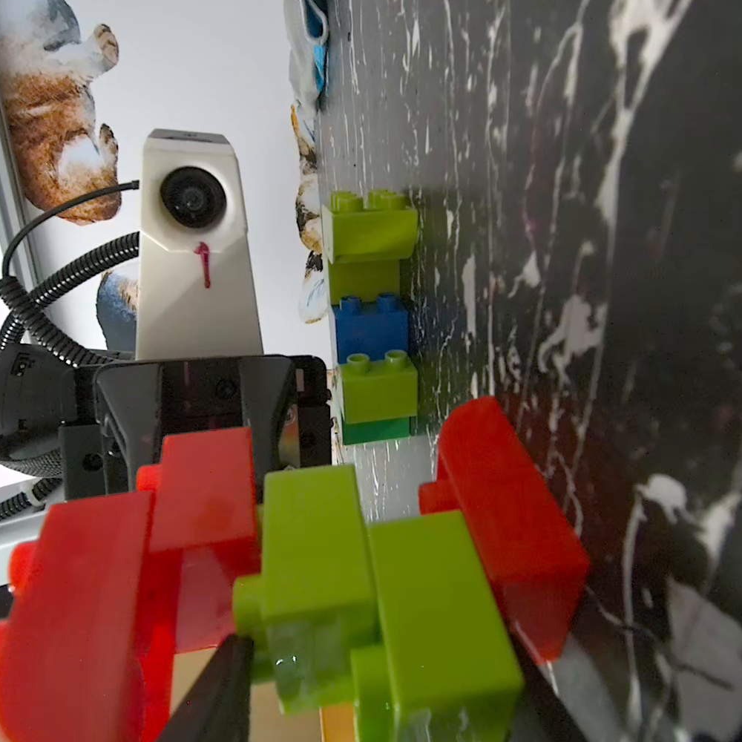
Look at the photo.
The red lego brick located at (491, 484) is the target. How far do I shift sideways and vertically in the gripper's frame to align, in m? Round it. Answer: right: 0.02 / up: 0.03
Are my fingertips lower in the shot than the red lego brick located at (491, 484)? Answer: yes
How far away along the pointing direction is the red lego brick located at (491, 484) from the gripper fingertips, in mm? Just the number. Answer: 16
